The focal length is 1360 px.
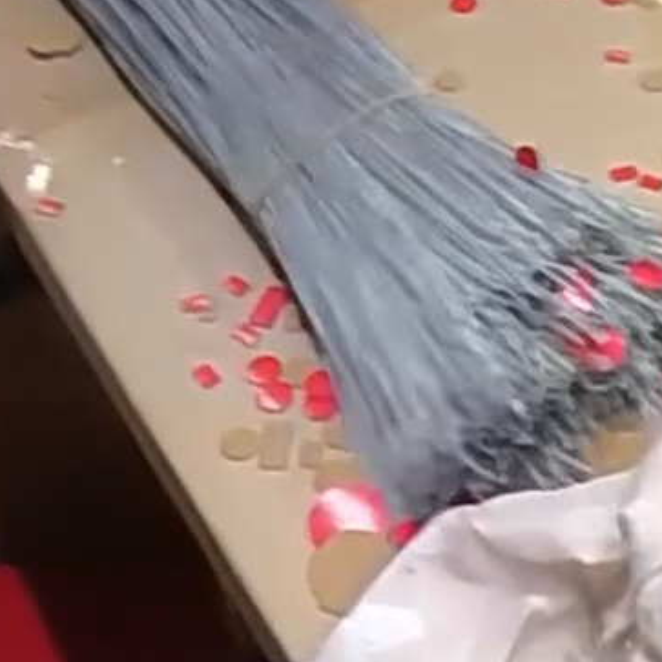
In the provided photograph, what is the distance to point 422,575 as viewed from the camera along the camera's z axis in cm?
43.4

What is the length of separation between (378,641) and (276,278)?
0.169 m

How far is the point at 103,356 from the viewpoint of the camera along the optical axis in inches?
20.37

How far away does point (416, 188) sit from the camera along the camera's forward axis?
1.624 feet

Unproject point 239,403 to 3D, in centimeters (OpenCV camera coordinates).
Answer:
(-3.3, 2.6, 49.7)

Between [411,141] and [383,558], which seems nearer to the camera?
[383,558]

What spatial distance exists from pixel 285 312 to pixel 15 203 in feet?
0.461

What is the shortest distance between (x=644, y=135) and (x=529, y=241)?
125 mm

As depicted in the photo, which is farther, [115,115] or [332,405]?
[115,115]

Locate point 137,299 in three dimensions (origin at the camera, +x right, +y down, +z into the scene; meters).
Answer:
(-0.075, -0.012, 0.537)

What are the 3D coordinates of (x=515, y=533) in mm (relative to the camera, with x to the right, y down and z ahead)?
(57, 63, 421)

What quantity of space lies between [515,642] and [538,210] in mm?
153

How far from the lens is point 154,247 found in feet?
1.834

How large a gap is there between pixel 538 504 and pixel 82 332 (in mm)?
193

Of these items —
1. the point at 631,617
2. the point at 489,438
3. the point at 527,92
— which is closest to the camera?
the point at 631,617

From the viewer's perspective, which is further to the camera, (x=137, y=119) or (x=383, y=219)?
(x=137, y=119)

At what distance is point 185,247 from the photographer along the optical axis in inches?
21.87

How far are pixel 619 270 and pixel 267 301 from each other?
0.141 meters

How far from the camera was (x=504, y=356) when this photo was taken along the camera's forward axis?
45.5 centimetres

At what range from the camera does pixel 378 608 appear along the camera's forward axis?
1.412 ft

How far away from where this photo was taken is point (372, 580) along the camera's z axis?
438mm

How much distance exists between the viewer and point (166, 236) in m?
0.563

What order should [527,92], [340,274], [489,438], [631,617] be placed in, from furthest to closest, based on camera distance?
1. [527,92]
2. [340,274]
3. [489,438]
4. [631,617]
